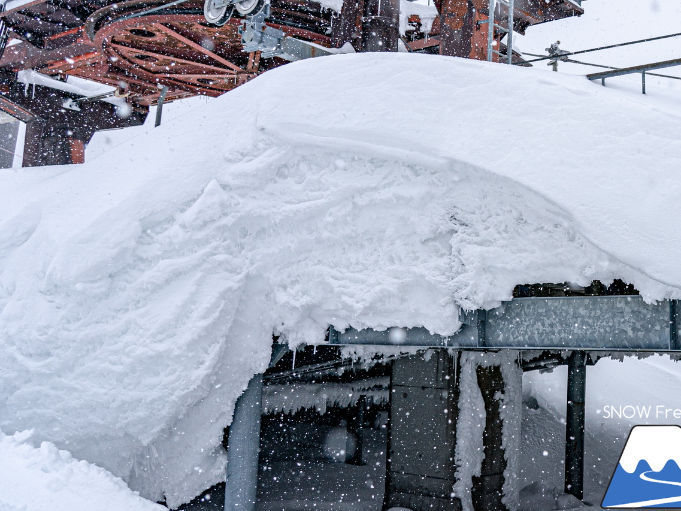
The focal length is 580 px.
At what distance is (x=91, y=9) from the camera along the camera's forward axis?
30.6 feet

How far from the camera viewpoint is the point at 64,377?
489 centimetres

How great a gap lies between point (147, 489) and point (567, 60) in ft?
25.6

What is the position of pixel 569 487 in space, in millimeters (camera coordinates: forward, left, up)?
(10573, -4181, -4238)

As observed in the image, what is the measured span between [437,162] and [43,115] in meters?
11.4

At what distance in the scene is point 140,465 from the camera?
16.5 feet

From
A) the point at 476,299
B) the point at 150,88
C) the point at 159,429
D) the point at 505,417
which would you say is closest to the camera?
the point at 476,299

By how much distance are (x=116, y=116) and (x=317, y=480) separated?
31.3ft

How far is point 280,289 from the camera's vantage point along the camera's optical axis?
4716 mm

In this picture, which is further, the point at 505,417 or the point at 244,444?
the point at 505,417

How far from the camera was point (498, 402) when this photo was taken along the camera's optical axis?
8.43m

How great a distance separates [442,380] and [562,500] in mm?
4011

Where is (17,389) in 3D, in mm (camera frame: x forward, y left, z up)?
(5109, 2887, -1200)

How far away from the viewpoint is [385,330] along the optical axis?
4576 millimetres

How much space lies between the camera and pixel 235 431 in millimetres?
5076

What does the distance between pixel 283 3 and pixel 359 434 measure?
9.82m

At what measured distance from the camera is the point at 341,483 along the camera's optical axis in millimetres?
11283

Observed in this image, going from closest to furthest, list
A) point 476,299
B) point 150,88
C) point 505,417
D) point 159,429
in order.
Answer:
point 476,299 → point 159,429 → point 505,417 → point 150,88

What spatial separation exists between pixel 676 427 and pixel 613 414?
38.5 ft

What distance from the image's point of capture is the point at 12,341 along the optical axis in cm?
509

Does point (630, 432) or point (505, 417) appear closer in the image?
point (630, 432)

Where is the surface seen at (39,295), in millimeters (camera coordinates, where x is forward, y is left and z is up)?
(5058, 2666, -350)

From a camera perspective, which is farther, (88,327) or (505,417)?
(505,417)
